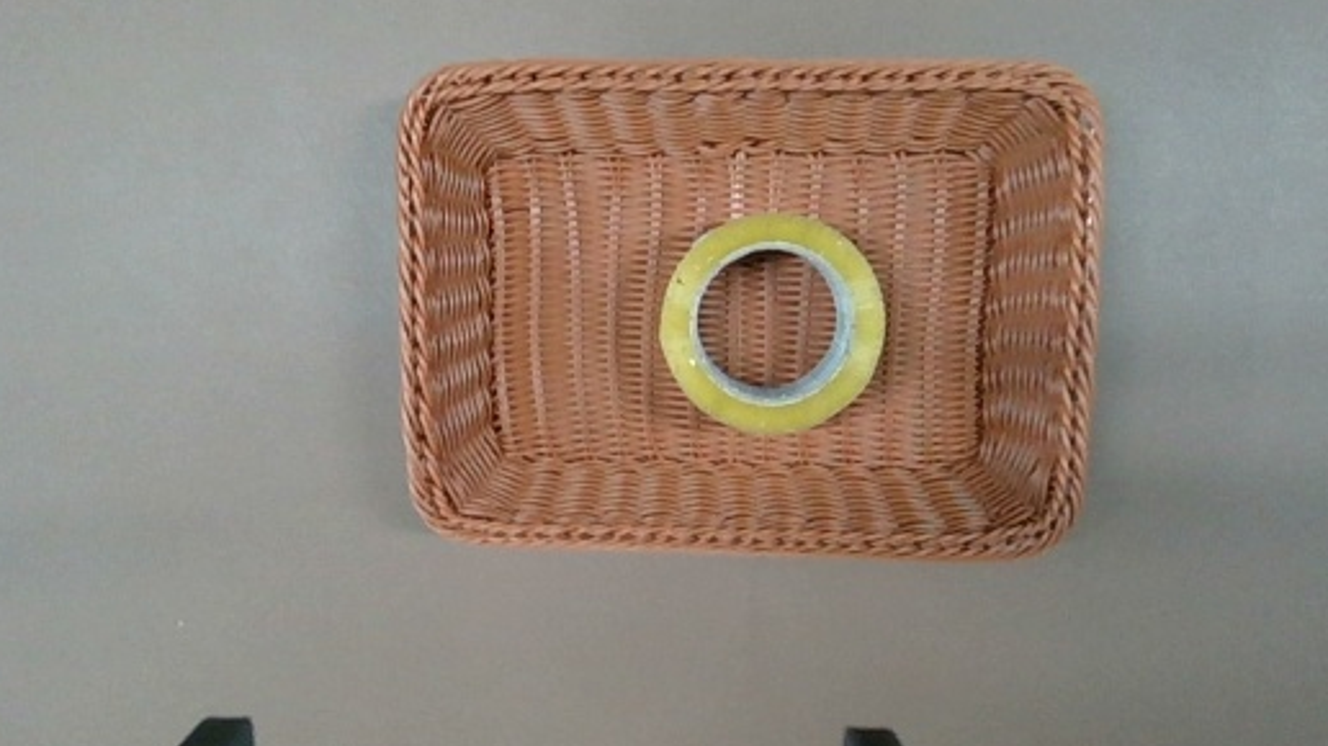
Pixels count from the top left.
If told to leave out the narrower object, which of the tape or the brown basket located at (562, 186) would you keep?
The brown basket.

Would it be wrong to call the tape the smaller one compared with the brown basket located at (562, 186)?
No.

